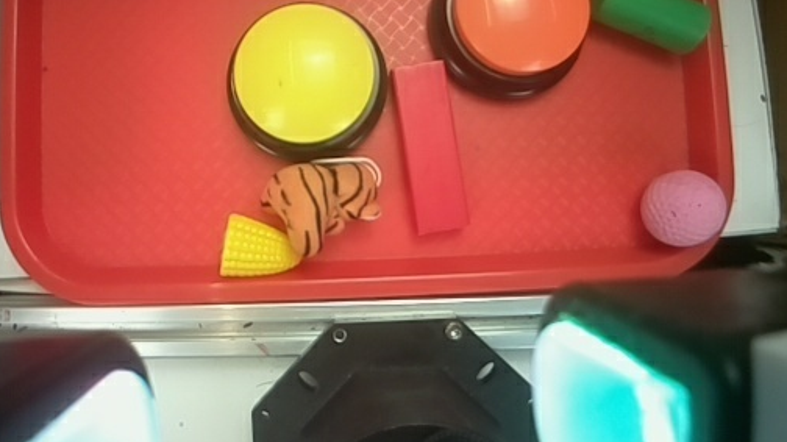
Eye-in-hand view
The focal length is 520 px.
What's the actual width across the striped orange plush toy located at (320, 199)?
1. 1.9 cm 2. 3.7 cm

2.

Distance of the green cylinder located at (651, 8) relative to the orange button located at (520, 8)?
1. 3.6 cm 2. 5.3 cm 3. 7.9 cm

3.

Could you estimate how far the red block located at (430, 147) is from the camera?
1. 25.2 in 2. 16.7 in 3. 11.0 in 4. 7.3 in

3.

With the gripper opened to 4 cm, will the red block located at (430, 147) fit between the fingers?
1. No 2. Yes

2.

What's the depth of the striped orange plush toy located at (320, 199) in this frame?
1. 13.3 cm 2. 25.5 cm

2.

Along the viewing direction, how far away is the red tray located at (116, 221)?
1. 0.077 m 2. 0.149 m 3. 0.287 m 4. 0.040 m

3.

